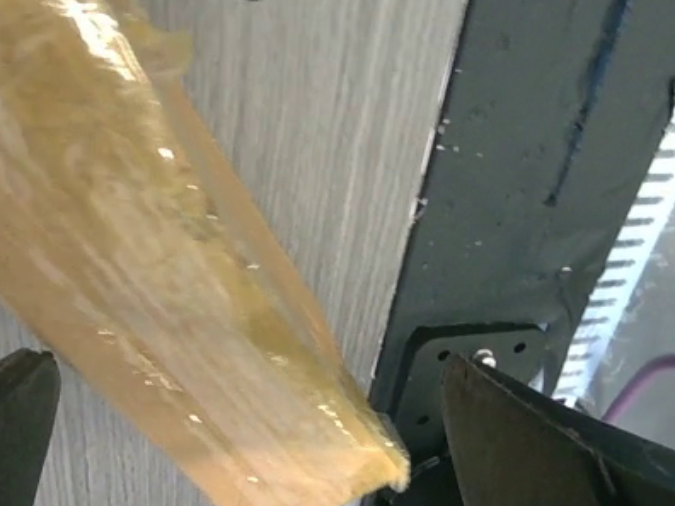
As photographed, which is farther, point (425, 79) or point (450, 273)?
point (450, 273)

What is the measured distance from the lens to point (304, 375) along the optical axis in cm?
15.6

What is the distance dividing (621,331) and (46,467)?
283 millimetres

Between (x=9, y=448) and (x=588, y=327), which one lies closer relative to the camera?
(x=9, y=448)

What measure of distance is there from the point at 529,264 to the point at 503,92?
83 mm

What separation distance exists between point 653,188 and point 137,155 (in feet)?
0.842

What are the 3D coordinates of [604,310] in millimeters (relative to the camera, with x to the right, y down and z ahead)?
(129, 29, 339)

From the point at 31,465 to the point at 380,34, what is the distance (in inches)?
6.66

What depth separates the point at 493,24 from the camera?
0.239m

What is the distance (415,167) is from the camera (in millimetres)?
258

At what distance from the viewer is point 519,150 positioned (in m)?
0.271

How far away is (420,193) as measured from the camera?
0.265m

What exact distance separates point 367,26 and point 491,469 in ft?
0.496

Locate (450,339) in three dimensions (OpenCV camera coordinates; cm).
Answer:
(4.9, 3.9, 30.1)

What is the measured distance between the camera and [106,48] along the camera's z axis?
0.104 meters

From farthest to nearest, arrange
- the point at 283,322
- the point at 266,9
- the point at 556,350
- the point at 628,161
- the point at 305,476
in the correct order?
the point at 556,350 > the point at 628,161 > the point at 266,9 > the point at 305,476 > the point at 283,322

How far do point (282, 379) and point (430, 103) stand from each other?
13.1 centimetres

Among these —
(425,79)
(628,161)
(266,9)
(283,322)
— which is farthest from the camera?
(628,161)

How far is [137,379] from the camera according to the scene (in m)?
0.144

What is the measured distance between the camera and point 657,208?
0.313 m

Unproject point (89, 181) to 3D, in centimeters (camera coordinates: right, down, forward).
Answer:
(-4.4, -1.3, 11.5)

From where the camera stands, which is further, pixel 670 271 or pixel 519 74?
pixel 670 271

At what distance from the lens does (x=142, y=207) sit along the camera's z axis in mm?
120
